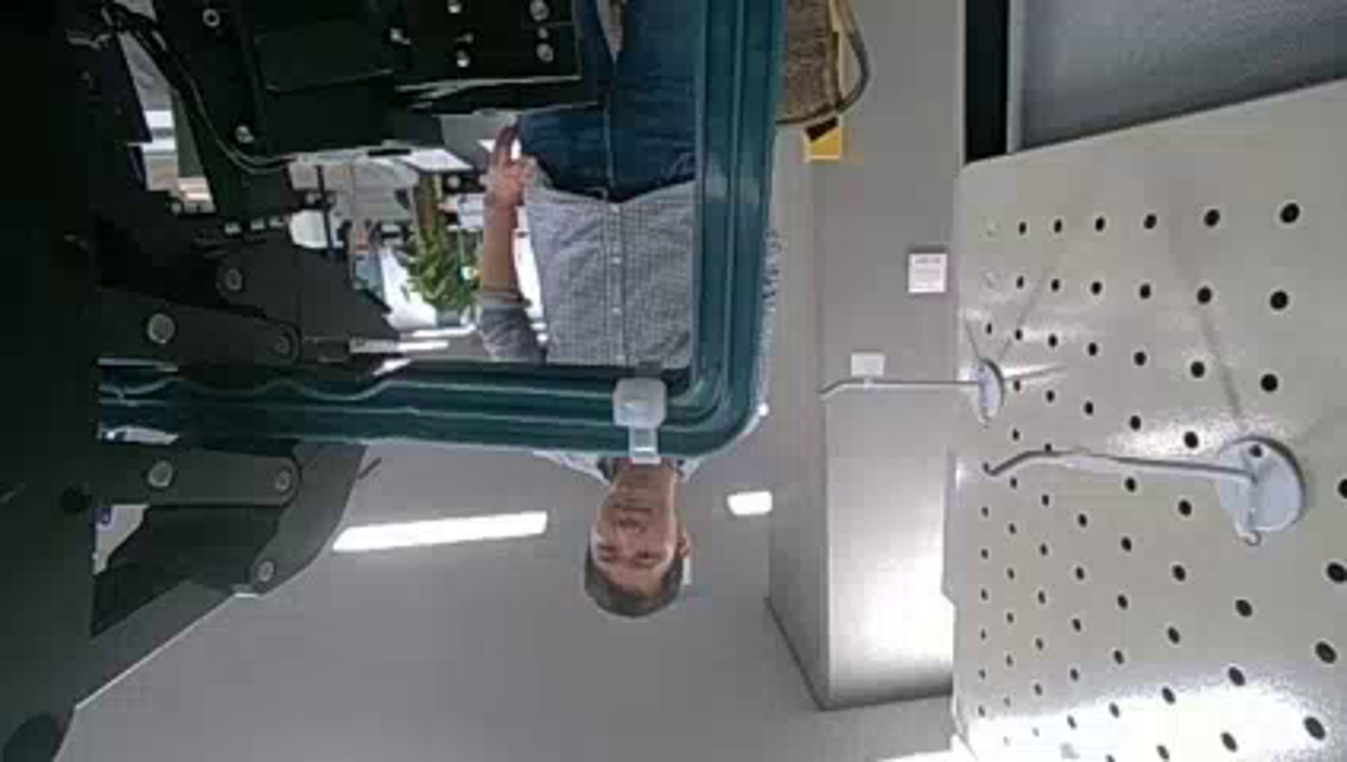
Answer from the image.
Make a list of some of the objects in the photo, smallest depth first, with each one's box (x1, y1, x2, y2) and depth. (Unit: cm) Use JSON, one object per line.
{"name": "metal pegboard hook", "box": [988, 438, 1306, 546], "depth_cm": 24.3}
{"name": "white perforated pegboard", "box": [947, 86, 1347, 762], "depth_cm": 27.7}
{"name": "metal pegboard hook", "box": [820, 359, 1007, 425], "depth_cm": 41.1}
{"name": "brown bag", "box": [778, 0, 842, 124], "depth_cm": 178.9}
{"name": "green potted plant", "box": [407, 222, 483, 324], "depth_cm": 742.6}

